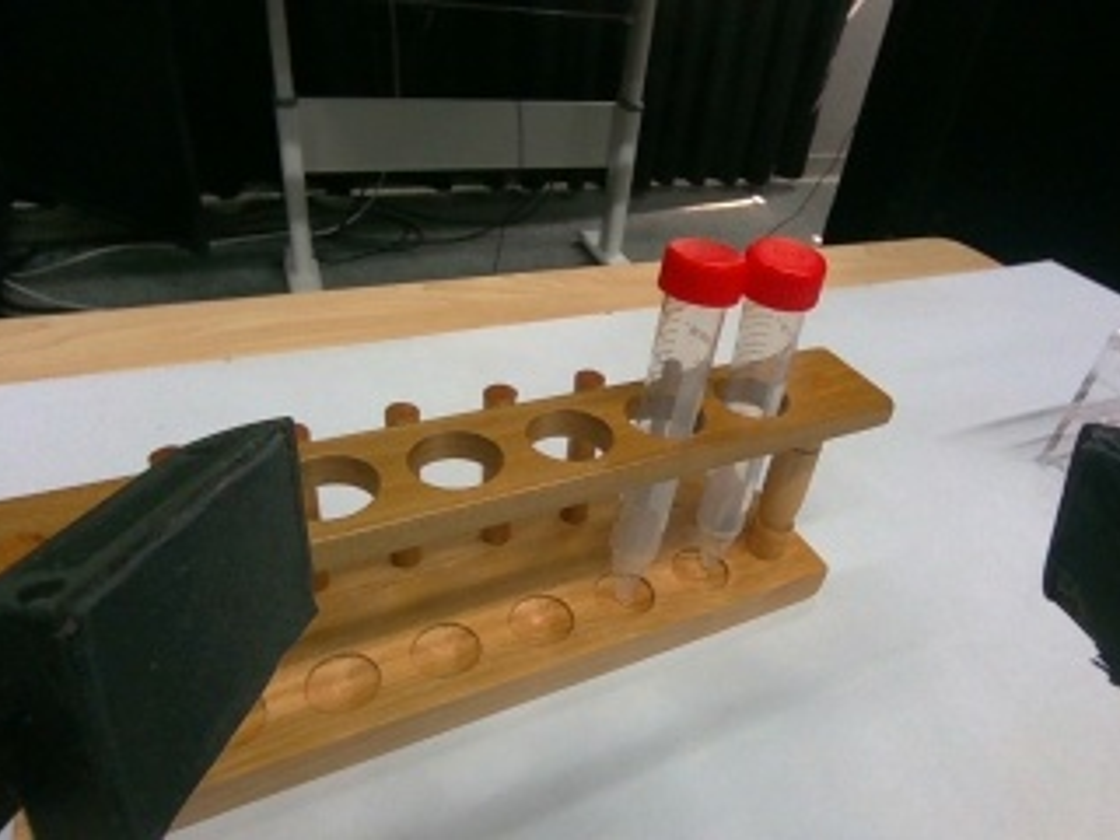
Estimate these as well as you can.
What's the spatial distance between the red cap located at (701,278) and the wooden rack located at (477,610)? Answer in centimetres. Answer: 12.4 cm
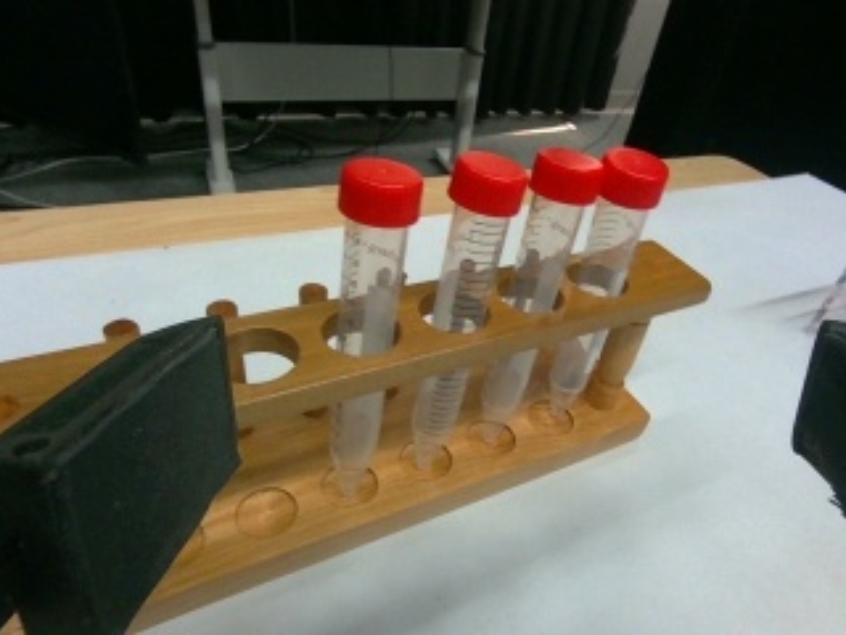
What's the spatial distance between the red cap located at (379,181) and the wooden rack located at (284,522)? Answer in centimetres. Answer: 12.3 cm
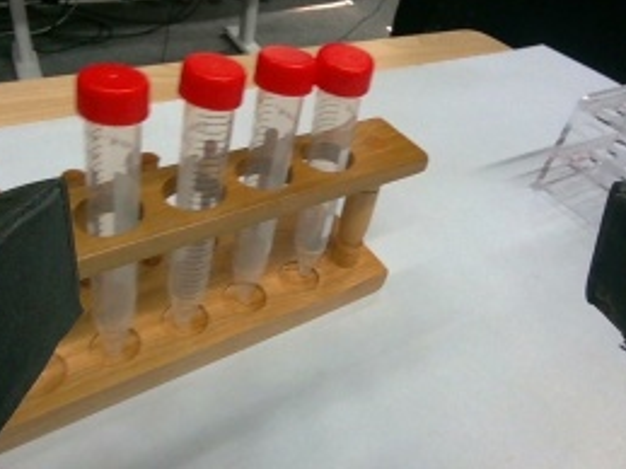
What's the spatial distance between the red cap located at (114,102) and the wooden rack located at (88,378)? Answer in centimetres. Answer: 11.7 cm
